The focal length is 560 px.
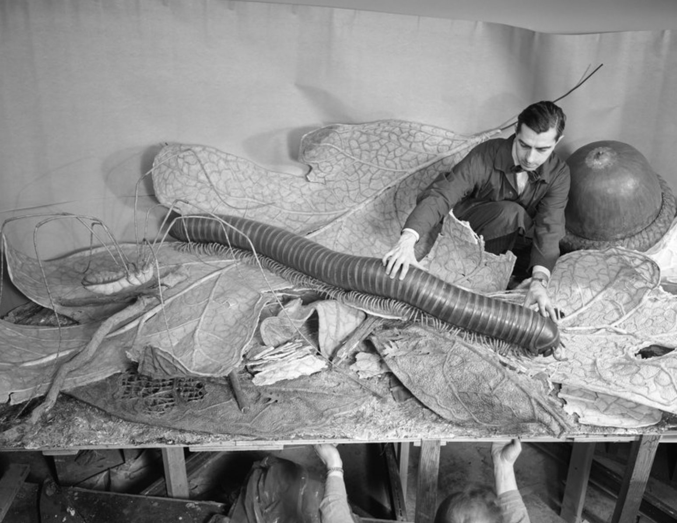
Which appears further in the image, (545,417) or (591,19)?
(591,19)

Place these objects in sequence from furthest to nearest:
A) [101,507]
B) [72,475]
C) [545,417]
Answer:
[72,475] > [101,507] > [545,417]

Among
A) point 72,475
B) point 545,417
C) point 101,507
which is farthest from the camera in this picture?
point 72,475

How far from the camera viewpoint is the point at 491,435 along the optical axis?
2.21m

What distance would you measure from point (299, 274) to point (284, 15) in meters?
1.39

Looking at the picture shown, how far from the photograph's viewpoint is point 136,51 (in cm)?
293

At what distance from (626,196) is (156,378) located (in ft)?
8.00

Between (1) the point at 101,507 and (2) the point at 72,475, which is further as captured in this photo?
(2) the point at 72,475

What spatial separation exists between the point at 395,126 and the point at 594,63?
3.94 feet

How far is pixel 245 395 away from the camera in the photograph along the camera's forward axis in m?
2.29

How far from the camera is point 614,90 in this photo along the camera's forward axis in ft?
10.7

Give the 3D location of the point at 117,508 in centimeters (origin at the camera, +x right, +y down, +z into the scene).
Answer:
(-107, 120, 272)

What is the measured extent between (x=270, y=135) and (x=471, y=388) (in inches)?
72.8

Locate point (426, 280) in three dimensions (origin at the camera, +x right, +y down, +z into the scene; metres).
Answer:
(0.38, 0.08, 2.43)

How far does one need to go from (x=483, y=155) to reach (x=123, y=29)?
1938 mm

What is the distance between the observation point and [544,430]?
7.23 feet

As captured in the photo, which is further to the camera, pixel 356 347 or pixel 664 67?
pixel 664 67

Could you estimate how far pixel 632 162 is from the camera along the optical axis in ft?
9.55

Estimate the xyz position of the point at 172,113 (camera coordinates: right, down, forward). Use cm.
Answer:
(-92, -82, 311)

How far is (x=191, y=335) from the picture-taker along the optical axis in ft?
7.89

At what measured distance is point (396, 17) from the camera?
3.03m

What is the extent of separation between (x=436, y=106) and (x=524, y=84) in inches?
20.5

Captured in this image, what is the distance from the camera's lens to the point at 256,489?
8.45ft
